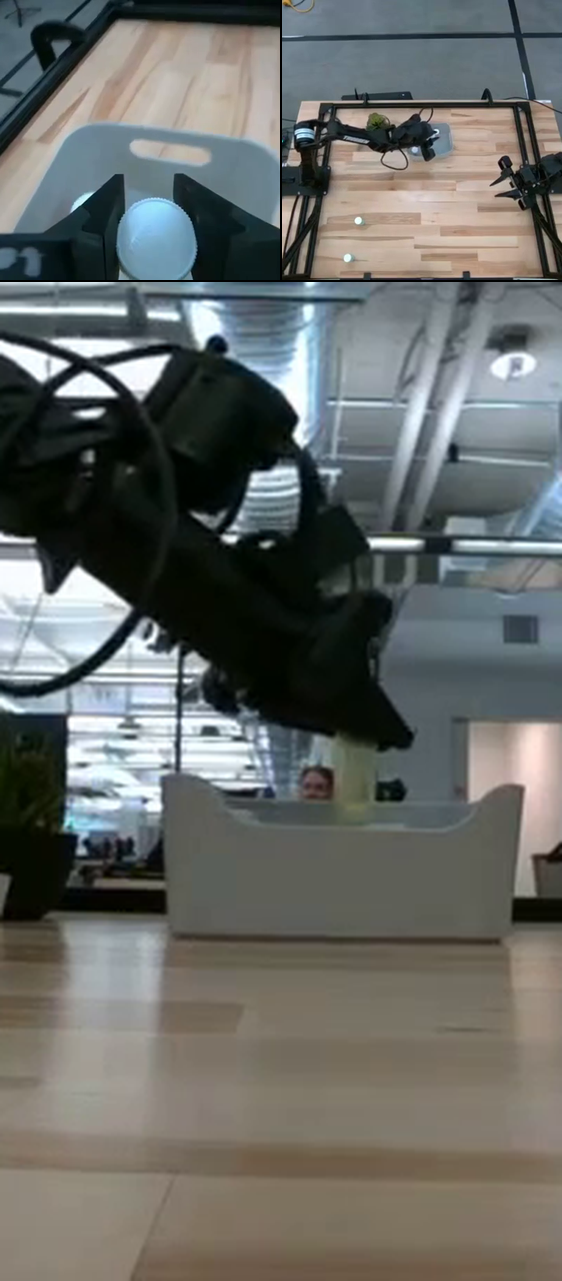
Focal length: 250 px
nearest to cam (point x=53, y=68|point x=115, y=30) ... Point x=53, y=68.
the basket seen at x=244, y=166 camera range ... 17 cm.
further back: the pill bottle seen at x=156, y=236 or point x=231, y=147 ... Point x=231, y=147.
distance from point x=107, y=135 to the pill bottle seen at x=156, y=236 ... 12 cm.
point x=47, y=108 depth (from camera) ... 33 cm.
spatial distance the basket seen at x=244, y=166 to point x=53, y=68 ... 31 cm.
point x=80, y=229 z-depth ... 6 cm.
point x=127, y=172 range from camera ... 22 cm.
